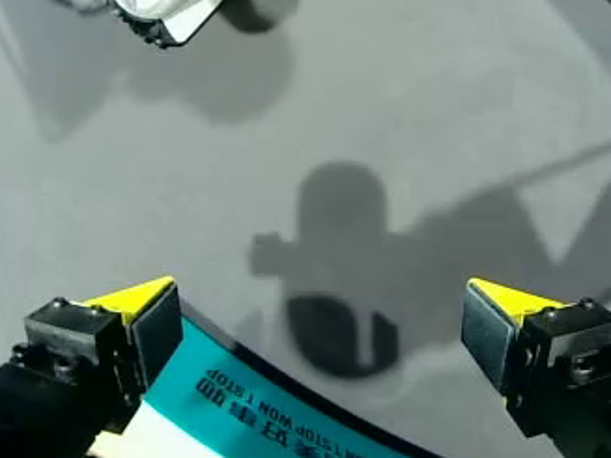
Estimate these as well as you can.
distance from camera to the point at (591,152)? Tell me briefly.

Maybe 0.307 meters.

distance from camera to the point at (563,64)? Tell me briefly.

Maybe 0.308 meters.

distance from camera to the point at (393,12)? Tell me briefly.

Maybe 0.315 meters.

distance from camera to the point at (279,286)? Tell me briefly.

Maybe 0.317 meters.

